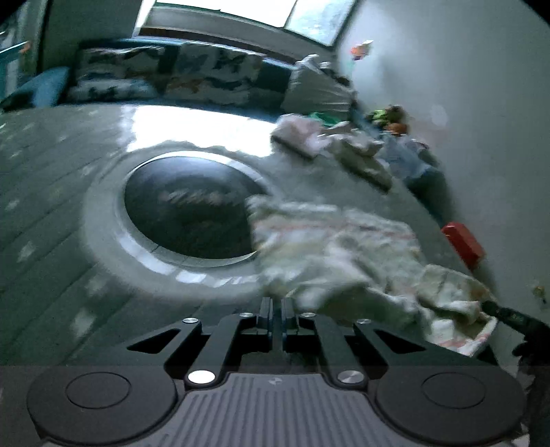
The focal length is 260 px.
Operator: Measured from the camera, is pixel [183, 282] farther than pixel [195, 323]? Answer yes or no.
Robot: Yes
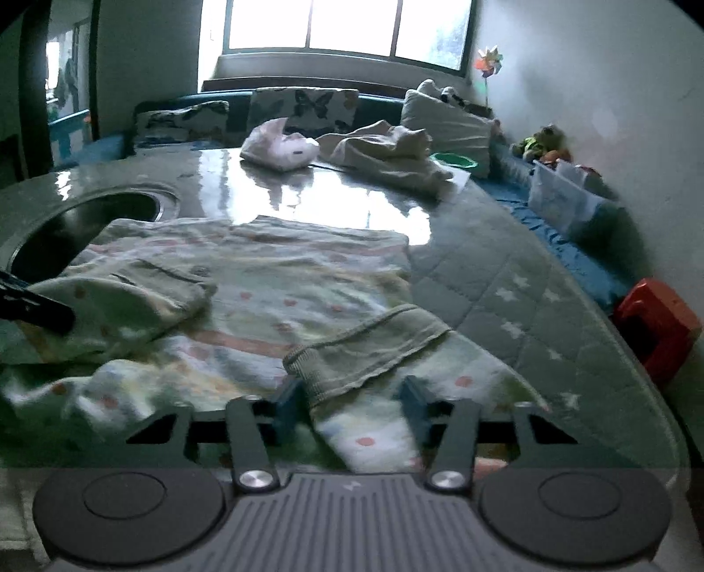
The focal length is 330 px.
Operator: Measured from the camera, is pixel [552, 369] farther than pixel [155, 209]? Answer yes or no.
Robot: No
